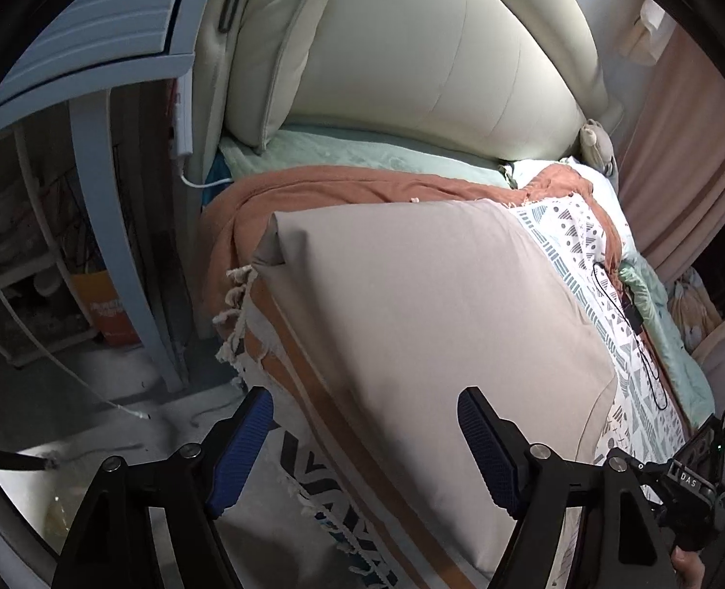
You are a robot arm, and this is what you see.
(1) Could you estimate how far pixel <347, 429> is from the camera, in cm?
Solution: 17.5 centimeters
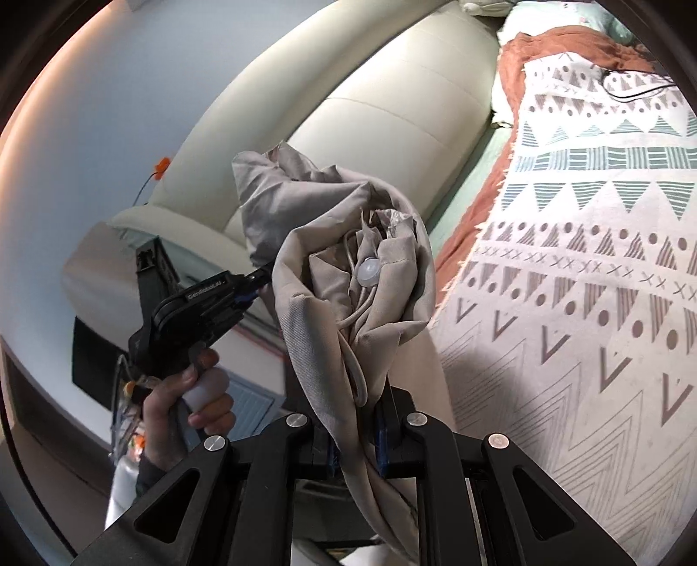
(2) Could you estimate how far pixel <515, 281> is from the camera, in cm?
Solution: 30.4 centimeters
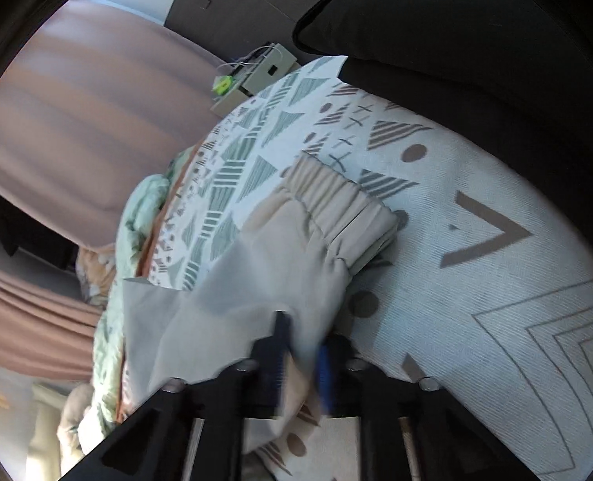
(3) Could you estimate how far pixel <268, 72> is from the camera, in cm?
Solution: 99.5 centimeters
